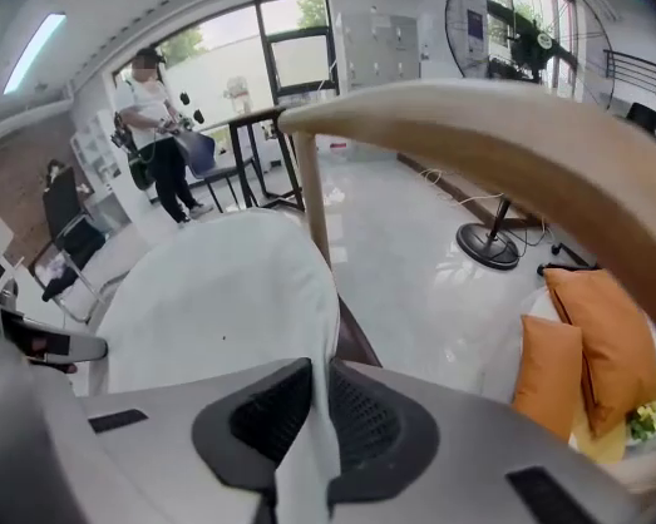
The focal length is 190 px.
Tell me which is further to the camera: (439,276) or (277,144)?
(277,144)

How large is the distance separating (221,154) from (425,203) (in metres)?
3.315

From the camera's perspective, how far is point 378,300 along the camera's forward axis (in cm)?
87.7

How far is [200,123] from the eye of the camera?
246.2 cm

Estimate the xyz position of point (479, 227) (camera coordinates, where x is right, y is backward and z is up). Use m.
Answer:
(1.055, -1.114, 0.241)

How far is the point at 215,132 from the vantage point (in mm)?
2594

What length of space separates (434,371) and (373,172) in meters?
2.217

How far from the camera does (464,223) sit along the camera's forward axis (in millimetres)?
1248

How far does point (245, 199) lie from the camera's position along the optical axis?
4.895ft

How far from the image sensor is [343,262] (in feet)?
3.574

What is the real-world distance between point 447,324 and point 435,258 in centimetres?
42.1

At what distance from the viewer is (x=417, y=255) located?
106.4 cm

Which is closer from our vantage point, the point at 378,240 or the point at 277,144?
the point at 378,240

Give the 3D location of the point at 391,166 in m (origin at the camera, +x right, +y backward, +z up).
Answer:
(0.863, -2.339, 1.290)

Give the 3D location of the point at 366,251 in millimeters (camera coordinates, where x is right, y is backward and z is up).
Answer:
(235, -1136, 64)

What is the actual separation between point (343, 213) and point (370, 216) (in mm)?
222

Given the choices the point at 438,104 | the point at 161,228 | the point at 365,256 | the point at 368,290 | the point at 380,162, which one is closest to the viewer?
the point at 438,104

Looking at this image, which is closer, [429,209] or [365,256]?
[365,256]

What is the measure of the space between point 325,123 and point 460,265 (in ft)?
3.654

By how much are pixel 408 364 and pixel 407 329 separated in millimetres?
152

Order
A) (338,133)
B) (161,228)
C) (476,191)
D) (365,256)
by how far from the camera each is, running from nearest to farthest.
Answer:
(338,133) → (365,256) → (476,191) → (161,228)

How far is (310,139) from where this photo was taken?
8.13 inches

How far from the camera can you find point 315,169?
238mm
